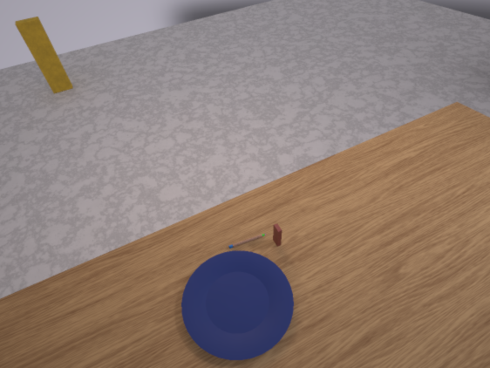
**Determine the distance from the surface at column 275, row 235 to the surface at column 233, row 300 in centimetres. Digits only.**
18

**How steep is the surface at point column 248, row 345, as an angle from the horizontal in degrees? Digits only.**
9

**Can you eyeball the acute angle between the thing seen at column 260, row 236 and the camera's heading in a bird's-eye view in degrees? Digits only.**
71

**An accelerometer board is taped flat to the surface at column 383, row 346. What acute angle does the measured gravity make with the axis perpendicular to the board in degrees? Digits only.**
0

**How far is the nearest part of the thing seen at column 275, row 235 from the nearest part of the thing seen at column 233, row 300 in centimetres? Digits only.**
5

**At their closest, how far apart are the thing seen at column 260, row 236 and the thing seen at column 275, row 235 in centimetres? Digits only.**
2

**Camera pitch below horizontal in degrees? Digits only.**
45

